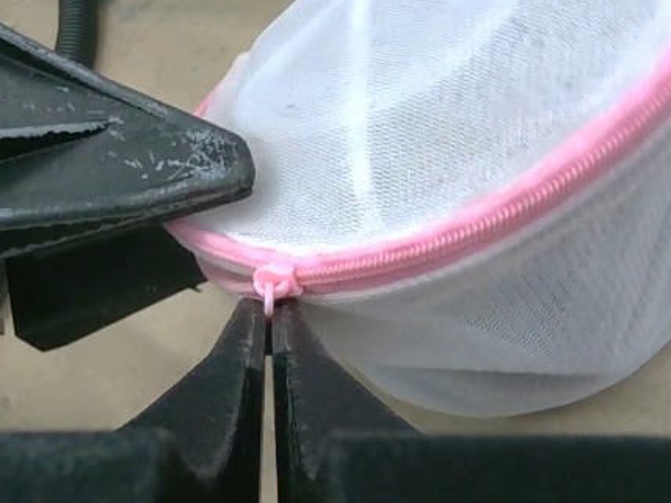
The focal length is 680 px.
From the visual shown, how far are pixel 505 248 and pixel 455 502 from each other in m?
0.097

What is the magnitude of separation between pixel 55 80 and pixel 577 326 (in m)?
0.135

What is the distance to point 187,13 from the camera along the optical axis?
405mm

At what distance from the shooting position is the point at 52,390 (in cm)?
33.6

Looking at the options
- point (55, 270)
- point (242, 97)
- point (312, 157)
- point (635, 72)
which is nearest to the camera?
point (635, 72)

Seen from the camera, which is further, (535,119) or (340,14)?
(340,14)

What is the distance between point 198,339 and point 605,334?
190 mm

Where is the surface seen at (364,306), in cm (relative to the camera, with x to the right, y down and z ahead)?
(0.5, 1.1, 13.7)

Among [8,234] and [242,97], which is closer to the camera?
[8,234]

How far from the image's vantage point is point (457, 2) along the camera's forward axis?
14.1cm

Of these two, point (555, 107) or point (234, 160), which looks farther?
point (234, 160)

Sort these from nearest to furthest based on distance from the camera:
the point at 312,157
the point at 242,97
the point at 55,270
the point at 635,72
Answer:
the point at 635,72 → the point at 312,157 → the point at 242,97 → the point at 55,270

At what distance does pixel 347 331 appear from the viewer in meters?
0.151

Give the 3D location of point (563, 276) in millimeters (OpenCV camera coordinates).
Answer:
(47, 5, 148)

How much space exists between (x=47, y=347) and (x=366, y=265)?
11.5 cm

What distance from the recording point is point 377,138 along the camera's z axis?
0.450 feet

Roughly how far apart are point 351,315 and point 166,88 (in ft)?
0.931

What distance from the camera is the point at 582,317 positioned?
0.165m

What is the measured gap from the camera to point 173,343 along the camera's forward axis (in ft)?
1.043

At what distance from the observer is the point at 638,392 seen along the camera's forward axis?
236mm

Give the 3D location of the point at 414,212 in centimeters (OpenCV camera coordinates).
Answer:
(1.4, -0.7, 12.9)

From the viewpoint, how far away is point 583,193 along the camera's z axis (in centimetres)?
12.4

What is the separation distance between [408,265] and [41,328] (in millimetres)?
115
